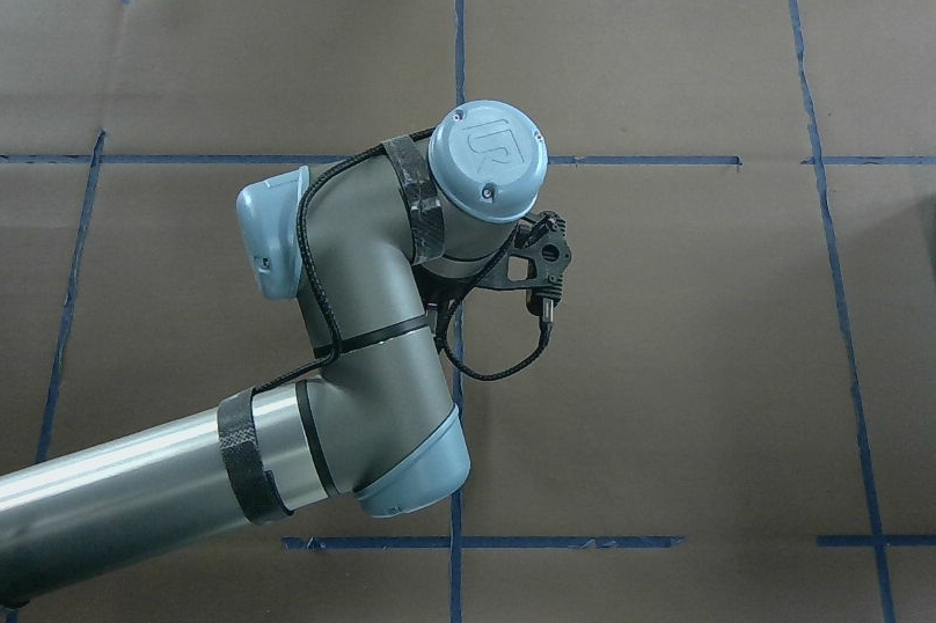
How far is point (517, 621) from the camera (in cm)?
73.5
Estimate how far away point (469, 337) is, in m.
0.83
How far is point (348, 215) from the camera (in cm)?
48.9
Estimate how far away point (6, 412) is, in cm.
79.3
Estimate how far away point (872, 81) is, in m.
0.94
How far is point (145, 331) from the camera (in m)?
0.83
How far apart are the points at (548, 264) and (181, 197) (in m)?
0.45
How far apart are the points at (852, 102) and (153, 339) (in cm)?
81.1
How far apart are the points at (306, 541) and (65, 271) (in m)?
0.38
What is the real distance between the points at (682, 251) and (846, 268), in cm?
17.2
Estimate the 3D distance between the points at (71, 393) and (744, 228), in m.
0.71
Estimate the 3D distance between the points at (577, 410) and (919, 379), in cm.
34.9
